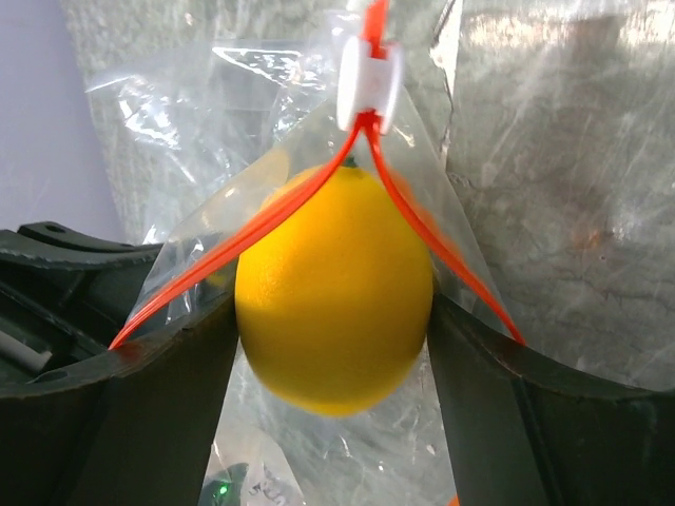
The real-world width of the yellow lemon @ (333, 290) is close to 6.7cm.
Measured from the camera, the yellow lemon @ (333, 290) is 11.8cm away.
